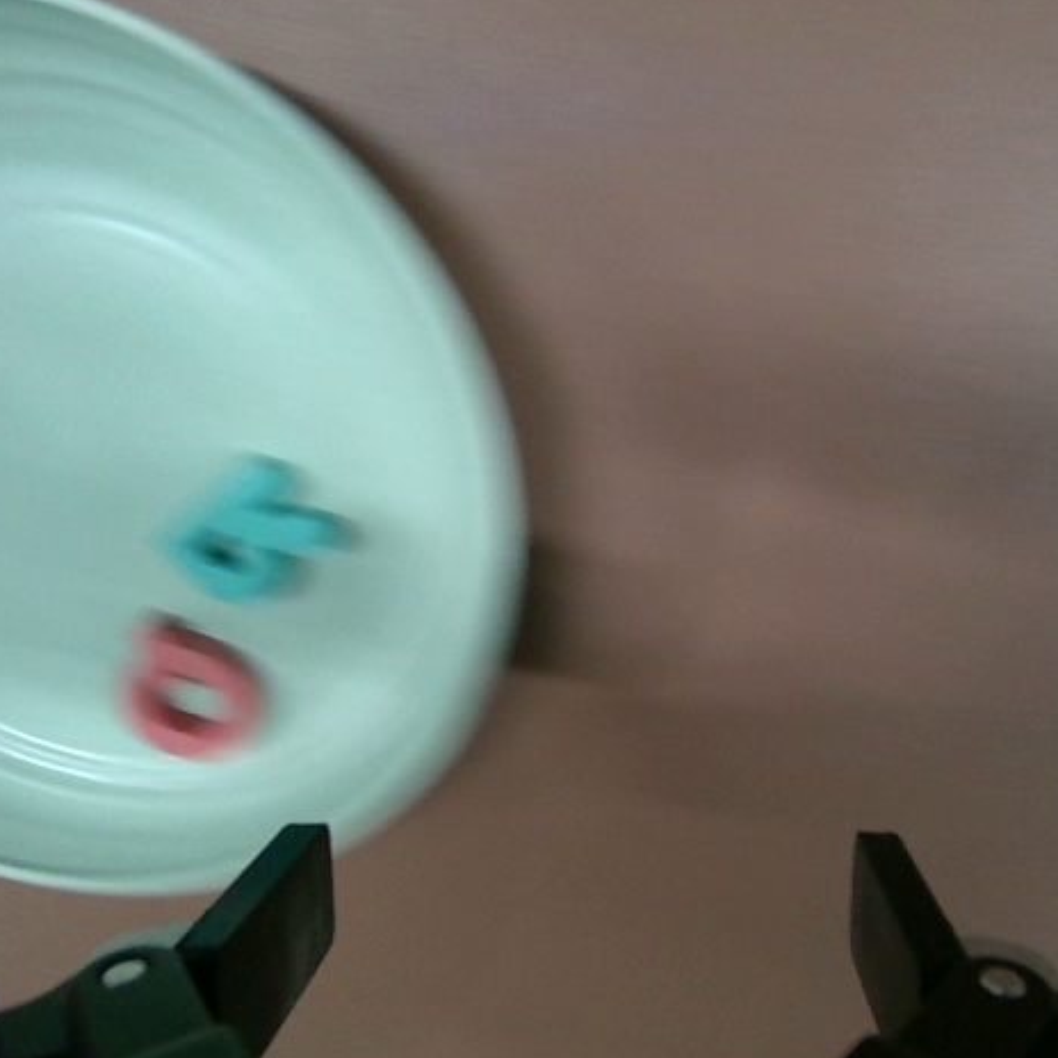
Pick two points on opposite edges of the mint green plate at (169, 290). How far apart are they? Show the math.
True size ≈ 18.0 cm
Edges: (218, 62), (218, 881)
Size in the image = 881 - 62 = 819 px
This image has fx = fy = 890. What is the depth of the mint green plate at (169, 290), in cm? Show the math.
Depth = focal length · true size / size in the image = 890 · 18.0 / 819 = 19.6 cm
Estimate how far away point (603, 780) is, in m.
0.24
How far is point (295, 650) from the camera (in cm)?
21.8
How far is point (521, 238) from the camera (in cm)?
19.1
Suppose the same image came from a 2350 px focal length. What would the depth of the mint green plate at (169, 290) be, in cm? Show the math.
Depth = focal length · true size / size in the image = 2350 · 18.0 / 819 = 51.6 cm
